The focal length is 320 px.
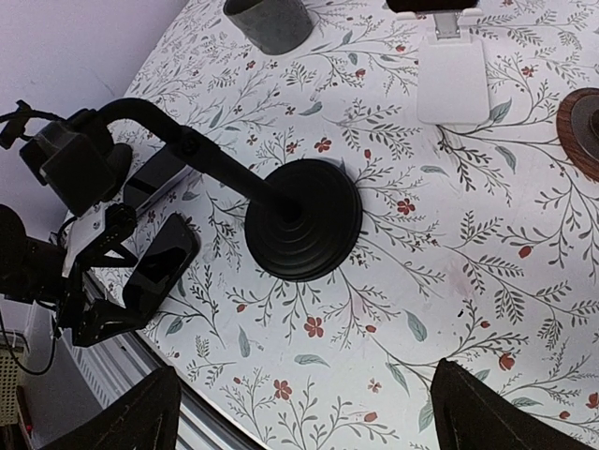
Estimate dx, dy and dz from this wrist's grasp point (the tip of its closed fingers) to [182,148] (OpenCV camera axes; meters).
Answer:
(-0.066, -0.093, 0.071)

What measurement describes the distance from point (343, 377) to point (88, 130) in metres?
0.23

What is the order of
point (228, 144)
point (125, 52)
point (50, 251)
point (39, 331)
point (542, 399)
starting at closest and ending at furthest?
point (542, 399)
point (50, 251)
point (228, 144)
point (39, 331)
point (125, 52)

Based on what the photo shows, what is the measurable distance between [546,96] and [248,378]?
37.2 centimetres

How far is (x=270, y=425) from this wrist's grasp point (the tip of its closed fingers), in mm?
197

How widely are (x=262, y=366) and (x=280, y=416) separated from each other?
0.05 meters

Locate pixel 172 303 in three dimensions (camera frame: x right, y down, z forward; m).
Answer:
(-0.146, 0.091, 0.337)

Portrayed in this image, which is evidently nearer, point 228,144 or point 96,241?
point 96,241

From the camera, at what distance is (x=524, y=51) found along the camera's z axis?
0.23m

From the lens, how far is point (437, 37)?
0.859 feet

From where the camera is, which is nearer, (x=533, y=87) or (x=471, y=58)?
(x=533, y=87)

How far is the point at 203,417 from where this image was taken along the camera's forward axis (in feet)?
0.90

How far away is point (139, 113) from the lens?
14.0 cm

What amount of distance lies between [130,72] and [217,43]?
0.35 metres

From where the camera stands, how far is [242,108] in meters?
0.38

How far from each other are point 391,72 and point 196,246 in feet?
0.91

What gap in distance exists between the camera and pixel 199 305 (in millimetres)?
318

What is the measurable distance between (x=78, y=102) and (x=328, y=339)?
736 millimetres

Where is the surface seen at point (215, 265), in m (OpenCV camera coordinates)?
(-0.089, 0.044, 0.323)

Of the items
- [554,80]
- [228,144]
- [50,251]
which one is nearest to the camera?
[554,80]

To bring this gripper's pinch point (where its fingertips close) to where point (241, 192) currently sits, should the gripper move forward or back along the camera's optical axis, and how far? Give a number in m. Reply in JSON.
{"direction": "forward", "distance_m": 0.124}

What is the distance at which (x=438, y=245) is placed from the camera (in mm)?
227

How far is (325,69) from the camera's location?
335 mm

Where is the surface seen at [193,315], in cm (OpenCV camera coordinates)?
(-11.5, 9.8, 31.8)

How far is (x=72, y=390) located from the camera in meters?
0.40

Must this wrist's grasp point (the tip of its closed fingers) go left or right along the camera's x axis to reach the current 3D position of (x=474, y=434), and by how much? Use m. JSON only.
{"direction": "right", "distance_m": 0.047}

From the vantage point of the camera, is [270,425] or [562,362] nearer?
[562,362]
